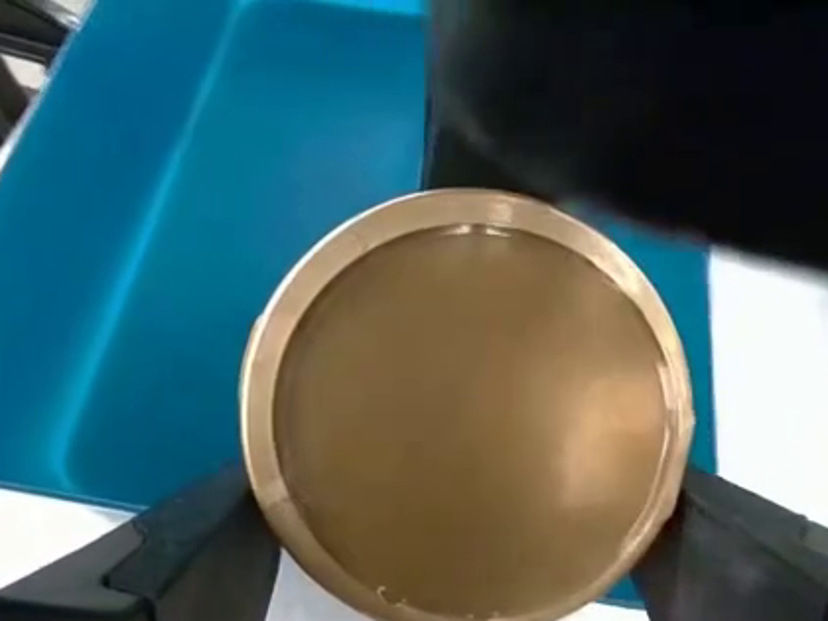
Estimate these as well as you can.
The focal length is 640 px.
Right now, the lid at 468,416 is 25 millimetres from the gripper tips.
